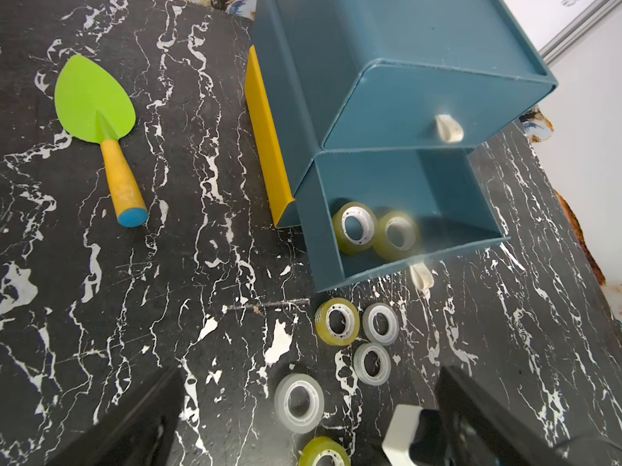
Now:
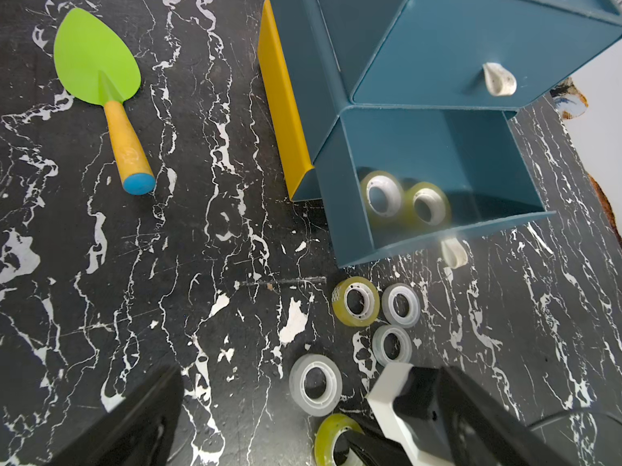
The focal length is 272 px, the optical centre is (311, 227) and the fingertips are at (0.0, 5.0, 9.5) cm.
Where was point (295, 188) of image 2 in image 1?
[279, 217]
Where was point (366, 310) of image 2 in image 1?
[347, 329]
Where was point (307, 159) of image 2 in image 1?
[289, 191]
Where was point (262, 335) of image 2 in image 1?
[249, 356]
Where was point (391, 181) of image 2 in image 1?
[365, 211]
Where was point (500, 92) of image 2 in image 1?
[449, 140]
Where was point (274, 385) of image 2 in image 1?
[260, 405]
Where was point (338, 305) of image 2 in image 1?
[321, 325]
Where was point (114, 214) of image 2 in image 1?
[109, 245]
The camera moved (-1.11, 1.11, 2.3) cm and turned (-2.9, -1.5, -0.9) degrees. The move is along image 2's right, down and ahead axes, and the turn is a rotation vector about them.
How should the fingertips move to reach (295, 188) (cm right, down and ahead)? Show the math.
Match in image 1: (279, 217)
Lens distortion: small, but non-square pixels can throw off triangulation
Estimated depth ≈ 27.8 cm
Right of the camera ≈ -1.6 cm
Down from the camera ≈ -3.7 cm
Offset = (right, down, depth) - fingertips = (-1.6, -3.7, 27.8) - (0.0, 5.0, 9.5) = (-1.6, -8.7, 18.3) cm
Would the fingertips close on that exact spot? no
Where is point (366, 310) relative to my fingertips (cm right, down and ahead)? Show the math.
Match in image 1: (347, 329)
Lens distortion: small
Corrected for the turn = (347, 329) rotated by (2.9, 1.5, 0.9) degrees = (352, 315)
Parallax in x = 352 - 366 = -14 px
Pixels from centre = 352 - 311 = 41 px
Depth = (focal length * move right - pixels from centre * move ahead) / parallax = (272 * (-1.11) - 41 * 2.3) / (-14) = (-301.92 - 94.3) / (-14) = -396.22 / (-14) = 28.3 cm
Right of the camera ≈ 5.7 cm
Down from the camera ≈ 8.1 cm
Offset = (right, down, depth) - fingertips = (5.7, 8.1, 28.3) - (0.0, 5.0, 9.5) = (5.7, 3.1, 18.8) cm
Would the fingertips close on that exact spot? no
